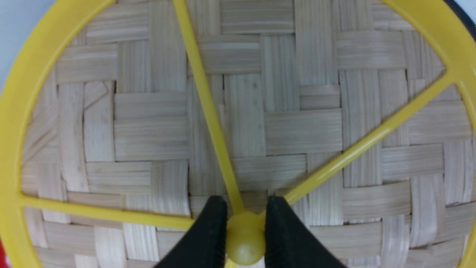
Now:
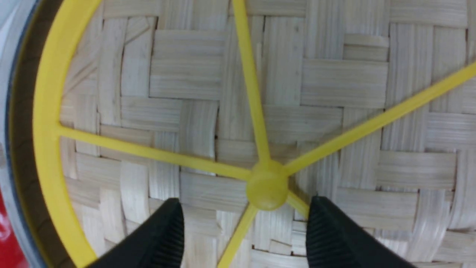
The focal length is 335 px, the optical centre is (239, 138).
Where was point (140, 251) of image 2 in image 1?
on the gripper
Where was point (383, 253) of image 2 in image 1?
on the gripper
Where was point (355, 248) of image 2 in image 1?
on the gripper
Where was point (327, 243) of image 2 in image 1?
on the gripper
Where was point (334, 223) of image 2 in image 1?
on the gripper
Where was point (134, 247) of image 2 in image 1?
on the gripper
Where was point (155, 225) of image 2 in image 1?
on the gripper
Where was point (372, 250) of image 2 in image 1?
on the gripper
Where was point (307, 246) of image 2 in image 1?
on the gripper
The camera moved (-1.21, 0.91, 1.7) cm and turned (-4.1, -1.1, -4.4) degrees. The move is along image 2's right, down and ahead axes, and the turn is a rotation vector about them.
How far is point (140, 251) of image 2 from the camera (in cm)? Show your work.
In image 1: it moves with the camera, so can't triangulate
Depth by eye ≈ 8.1 cm
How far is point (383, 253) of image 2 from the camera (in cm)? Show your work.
In image 1: it moves with the camera, so can't triangulate
Depth by eye ≈ 8.1 cm
